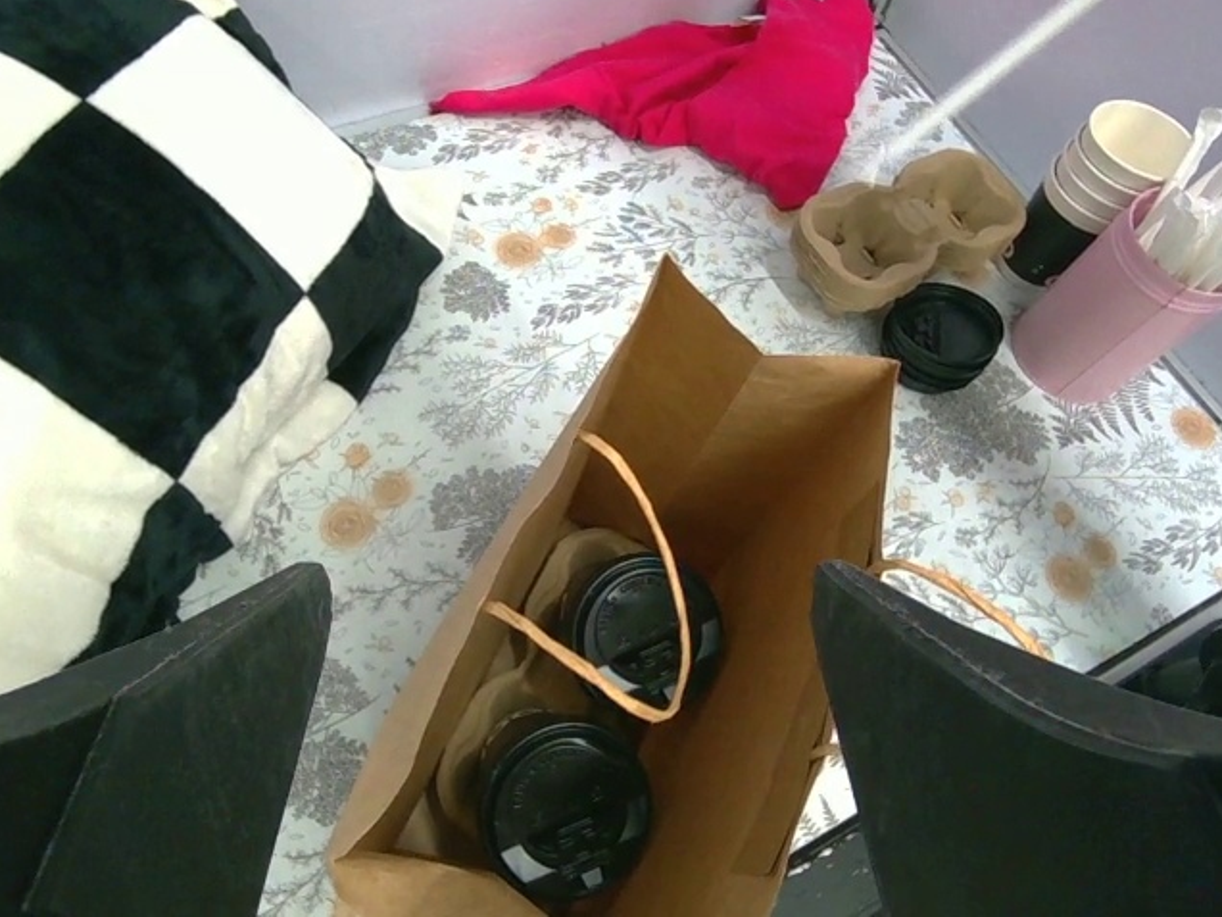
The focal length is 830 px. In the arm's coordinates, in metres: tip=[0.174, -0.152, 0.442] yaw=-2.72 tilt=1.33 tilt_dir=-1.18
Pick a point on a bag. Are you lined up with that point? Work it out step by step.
Bag: pixel (738, 435)
Spot straight below the gripper: (510, 756)
Gap right in the image ~ 0.098 m
Gap up in the image ~ 0.136 m
Image right, in the arm's axes = (cos(yaw), sin(yaw)) = (cos(-2.72), sin(-2.72)) = (-0.912, -0.409)
Image up, in the arm's axes = (-sin(yaw), cos(yaw)) = (0.409, -0.912)
Move = gap right * image right + gap up * image up = 0.098 * (-0.912, -0.409) + 0.136 * (0.409, -0.912) = (-0.034, -0.164) m
Target = tip + move = (0.174, -0.152) + (-0.034, -0.164) = (0.140, -0.316) m
Length of the move = sqrt((-0.034)**2 + (-0.164)**2) = 0.167 m
Lined up (within 0.02 m)? 0.167 >= 0.02, so no
